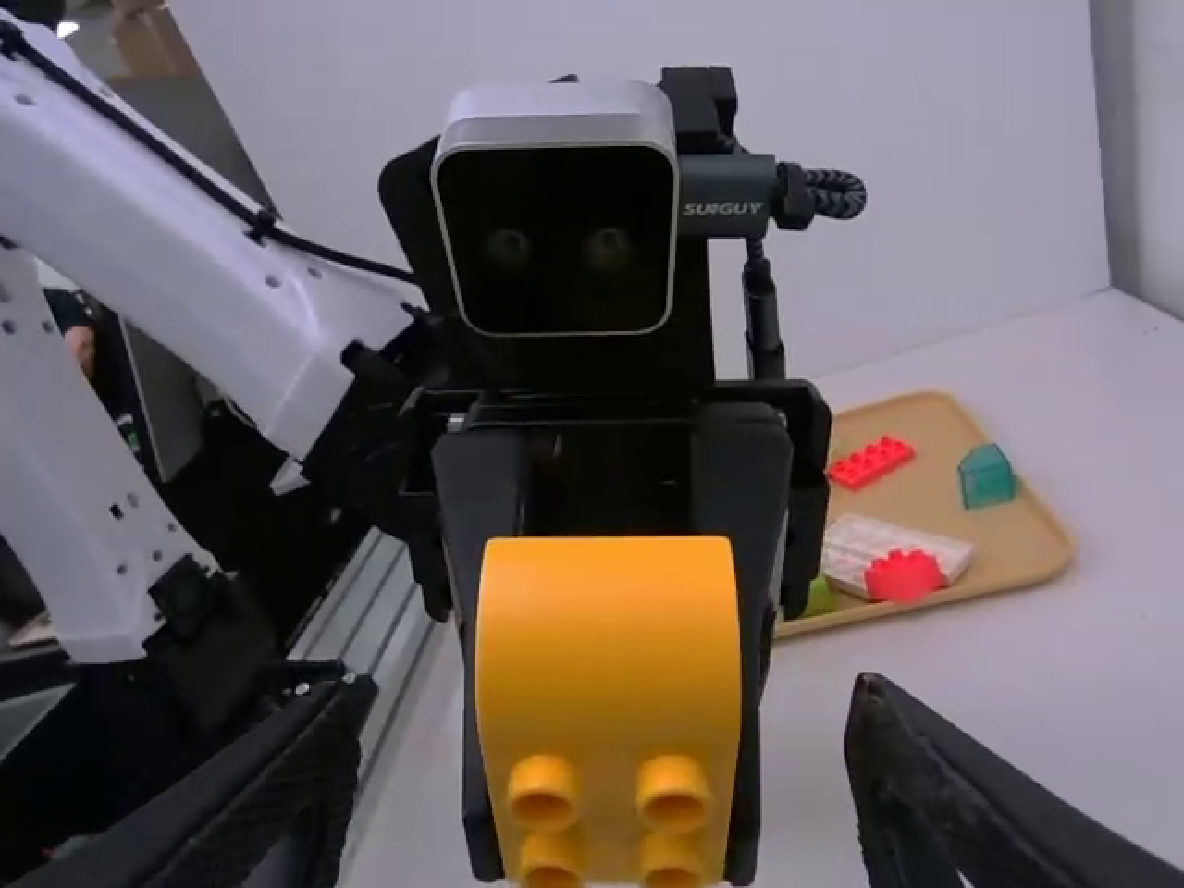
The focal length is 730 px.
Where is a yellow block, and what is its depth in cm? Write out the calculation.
Position in the image: (605, 633)
Edge pixels: (478, 712), (739, 712)
Span in pixels = 739 − 478 = 261 px
Real span ≈ 3.1 cm
Depth = focal length × real span ÷ span in pixels = 730 × 3.1 ÷ 261 = 8.7 cm
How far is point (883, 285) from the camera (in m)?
0.741
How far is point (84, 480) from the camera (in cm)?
33.5
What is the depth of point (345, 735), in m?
0.091
